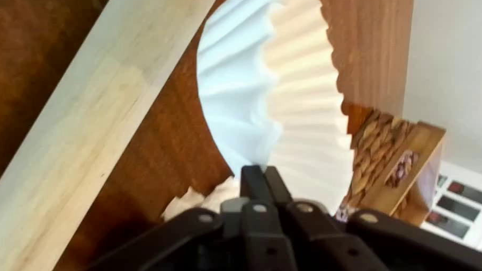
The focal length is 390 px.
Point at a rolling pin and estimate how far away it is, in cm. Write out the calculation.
Position in the image: (22, 229)
Opposite edges: (37, 118), (114, 165)
Size in the image = sqrt((114 - 37)^2 + (165 - 118)^2) = 90 px
Real size ≈ 5.4 cm
Depth = focal length * real size / size in the image = 390 * 5.4 / 90 = 23.4 cm
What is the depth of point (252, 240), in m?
0.101
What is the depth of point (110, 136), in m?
0.236
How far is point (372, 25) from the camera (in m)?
0.567
